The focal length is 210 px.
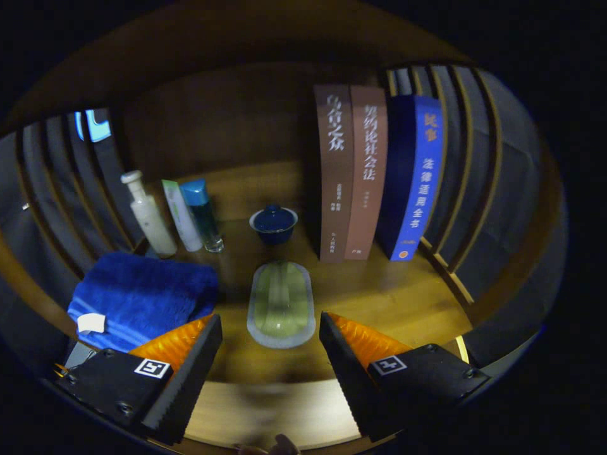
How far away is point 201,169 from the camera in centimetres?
33.9

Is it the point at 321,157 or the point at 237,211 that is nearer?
the point at 321,157

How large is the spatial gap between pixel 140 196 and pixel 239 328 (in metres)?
0.261

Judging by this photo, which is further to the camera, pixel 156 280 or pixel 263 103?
pixel 263 103

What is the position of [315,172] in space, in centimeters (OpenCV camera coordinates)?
(2.4, -11.8, 37.5)

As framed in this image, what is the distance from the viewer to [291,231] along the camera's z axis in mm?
326

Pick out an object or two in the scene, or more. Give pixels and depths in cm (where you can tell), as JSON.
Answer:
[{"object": "small dark blue lidded cup", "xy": [273, 224], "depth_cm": 30.6}, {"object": "wooden countertop", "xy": [405, 303], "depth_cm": 22.7}, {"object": "pale green oval soap dish", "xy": [281, 304], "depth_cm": 18.7}, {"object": "folded blue towel", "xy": [140, 298], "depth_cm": 15.9}, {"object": "blue book", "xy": [415, 177], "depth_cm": 21.1}, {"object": "blue-capped clear bottle", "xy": [203, 215]}]

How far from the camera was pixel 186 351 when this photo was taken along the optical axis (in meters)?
0.075

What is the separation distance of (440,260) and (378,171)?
186 mm

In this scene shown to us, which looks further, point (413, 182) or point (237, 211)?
point (237, 211)

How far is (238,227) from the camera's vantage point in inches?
15.14

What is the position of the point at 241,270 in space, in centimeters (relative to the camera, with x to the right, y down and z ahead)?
(-9.0, 7.2, 28.8)

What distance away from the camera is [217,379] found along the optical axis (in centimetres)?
14.0

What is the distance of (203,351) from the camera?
8.2 cm

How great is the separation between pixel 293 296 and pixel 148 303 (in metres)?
0.157

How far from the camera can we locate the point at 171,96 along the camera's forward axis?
234 mm

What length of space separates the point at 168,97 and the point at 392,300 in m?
0.508

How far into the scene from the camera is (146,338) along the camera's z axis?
12.1 cm
